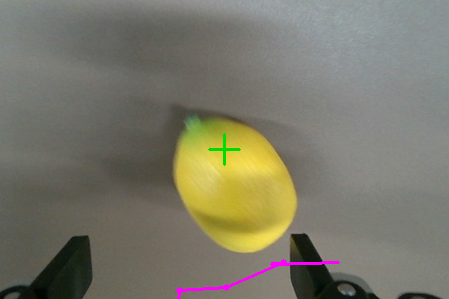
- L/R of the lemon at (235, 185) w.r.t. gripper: Right.
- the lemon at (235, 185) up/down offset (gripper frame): 0.030 m up.
